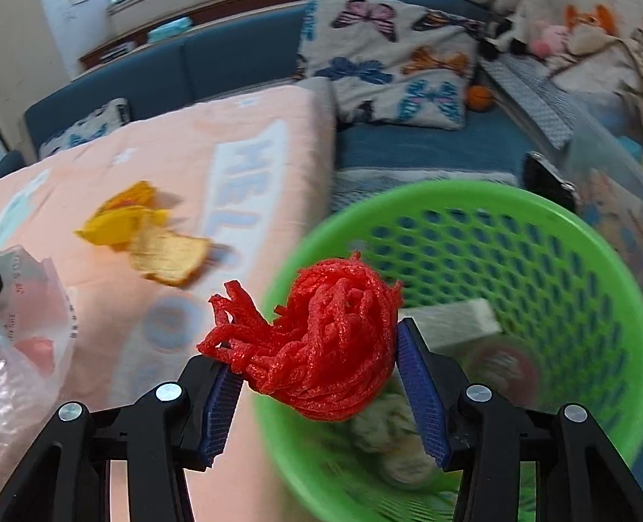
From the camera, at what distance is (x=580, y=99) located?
1.570 ft

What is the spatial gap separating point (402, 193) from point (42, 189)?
1.966 feet

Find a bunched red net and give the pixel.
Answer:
(327, 336)

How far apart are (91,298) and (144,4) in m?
2.067

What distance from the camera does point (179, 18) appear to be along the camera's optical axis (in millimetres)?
1218

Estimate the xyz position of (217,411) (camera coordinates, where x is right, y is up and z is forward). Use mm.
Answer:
(-26, -39, 80)

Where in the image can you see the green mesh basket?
(571, 235)

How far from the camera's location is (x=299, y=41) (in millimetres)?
1022

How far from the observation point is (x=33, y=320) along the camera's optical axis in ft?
0.453

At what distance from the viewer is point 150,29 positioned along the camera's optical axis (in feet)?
3.997

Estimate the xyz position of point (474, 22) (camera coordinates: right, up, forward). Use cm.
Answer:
(52.1, 79.4, 87.4)

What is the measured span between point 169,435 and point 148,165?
436 mm

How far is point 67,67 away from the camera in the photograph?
1.182 metres

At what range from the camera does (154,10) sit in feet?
4.737

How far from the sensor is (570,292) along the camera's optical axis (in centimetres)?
23.6

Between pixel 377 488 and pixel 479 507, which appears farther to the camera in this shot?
pixel 377 488

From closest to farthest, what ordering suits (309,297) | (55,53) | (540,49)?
1. (309,297)
2. (540,49)
3. (55,53)

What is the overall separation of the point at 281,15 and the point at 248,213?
3.408ft

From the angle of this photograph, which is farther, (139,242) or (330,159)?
(330,159)
